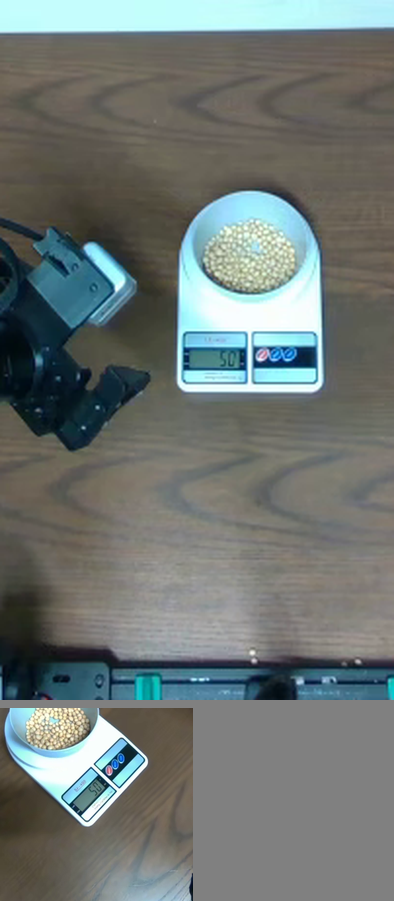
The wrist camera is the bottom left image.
**depth of the spot at x=70, y=744
A) 12.2 inches
B) 5.7 inches**
A

**Camera distance of the spot at x=115, y=733?
A) 9.0 inches
B) 22.2 inches
C) 5.7 inches
D) 14.1 inches**
D

**Tell me the distance between the scale @ x=133, y=760 and the spot at x=188, y=769.
A) 2.5 inches
B) 1.5 inches
C) 1.0 inches
D) 4.0 inches**
D

**Determine whether the scale @ x=133, y=760 is located at a distance greater than 27 inches from the camera.
A) No
B) Yes**
A

**How far is the spot at x=70, y=744 away from the spot at x=166, y=869?
A) 2.7 inches
B) 6.1 inches
C) 9.2 inches
D) 4.0 inches**
C

